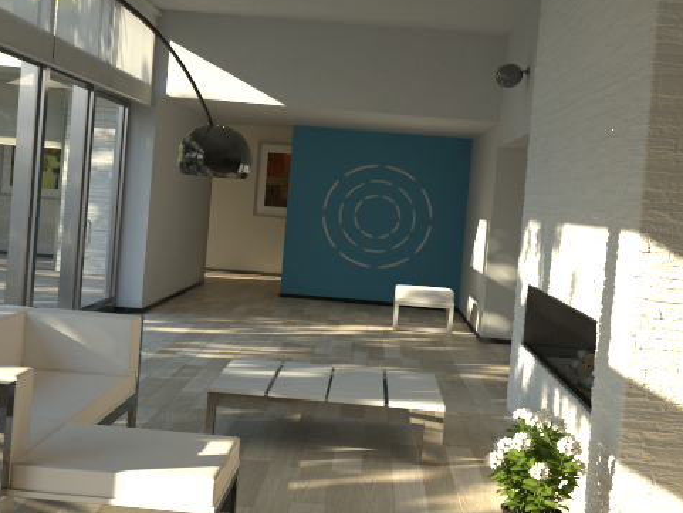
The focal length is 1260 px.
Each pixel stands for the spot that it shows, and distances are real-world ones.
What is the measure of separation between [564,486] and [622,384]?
0.45m

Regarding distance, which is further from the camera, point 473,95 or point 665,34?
point 473,95

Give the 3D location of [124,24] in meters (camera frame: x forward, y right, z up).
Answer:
(10.99, -1.90, 2.03)

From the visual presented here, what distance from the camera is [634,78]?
16.8 ft

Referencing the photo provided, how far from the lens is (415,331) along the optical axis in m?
13.1

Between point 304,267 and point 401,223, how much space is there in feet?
4.44

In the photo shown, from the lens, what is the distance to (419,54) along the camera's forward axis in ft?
41.0

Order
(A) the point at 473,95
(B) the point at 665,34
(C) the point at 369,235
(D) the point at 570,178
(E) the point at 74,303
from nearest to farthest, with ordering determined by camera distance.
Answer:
(B) the point at 665,34 < (D) the point at 570,178 < (E) the point at 74,303 < (A) the point at 473,95 < (C) the point at 369,235

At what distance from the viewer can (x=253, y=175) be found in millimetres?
19863

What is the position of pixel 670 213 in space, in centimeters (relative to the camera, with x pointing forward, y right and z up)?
(484, 126, 16)

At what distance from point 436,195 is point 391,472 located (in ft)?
32.7

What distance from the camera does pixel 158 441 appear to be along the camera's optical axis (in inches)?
185

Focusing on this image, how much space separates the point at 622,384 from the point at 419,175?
36.7 ft

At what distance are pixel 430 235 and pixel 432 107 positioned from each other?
3703 mm

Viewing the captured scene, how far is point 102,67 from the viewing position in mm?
10295

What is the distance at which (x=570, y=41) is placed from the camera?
700cm

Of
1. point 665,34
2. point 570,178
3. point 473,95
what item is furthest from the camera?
point 473,95

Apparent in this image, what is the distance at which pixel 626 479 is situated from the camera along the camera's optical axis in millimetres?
4882

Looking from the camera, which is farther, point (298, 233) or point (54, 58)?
point (298, 233)

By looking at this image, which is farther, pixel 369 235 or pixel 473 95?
pixel 369 235

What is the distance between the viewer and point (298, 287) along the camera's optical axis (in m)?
16.1

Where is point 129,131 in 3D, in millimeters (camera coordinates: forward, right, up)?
(12597, -2123, 1255)

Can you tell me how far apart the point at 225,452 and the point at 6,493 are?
31.9 inches
